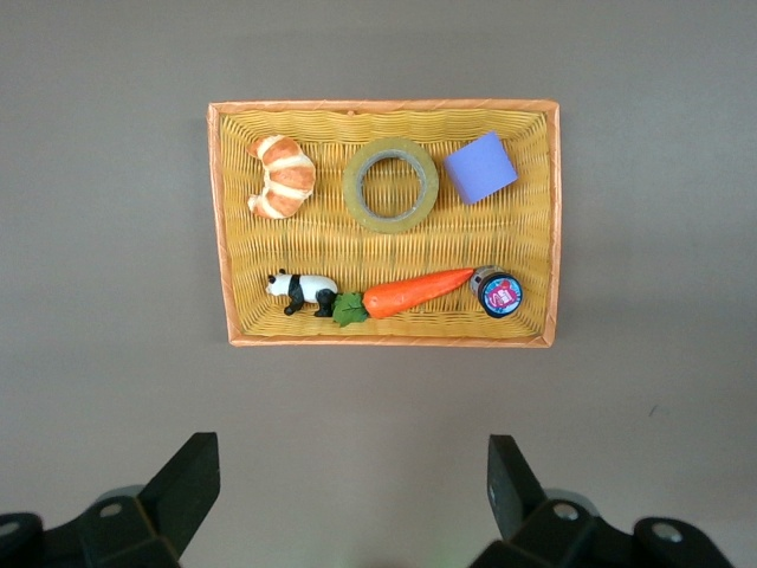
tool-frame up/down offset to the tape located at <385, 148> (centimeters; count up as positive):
19.1
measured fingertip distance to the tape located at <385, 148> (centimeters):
42.5
